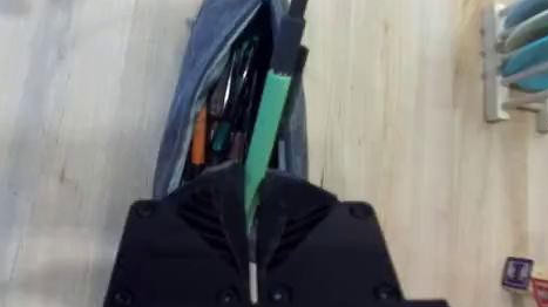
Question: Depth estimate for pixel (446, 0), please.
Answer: That's 46 centimetres.

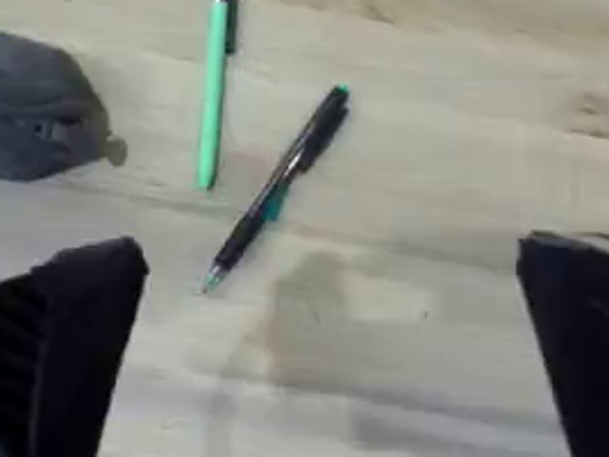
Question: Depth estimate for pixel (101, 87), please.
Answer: That's 50 centimetres.

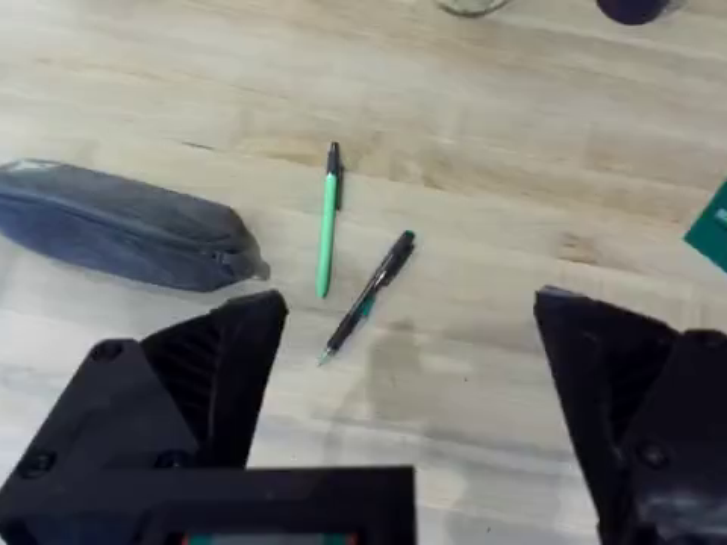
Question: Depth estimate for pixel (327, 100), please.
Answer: That's 54 centimetres.

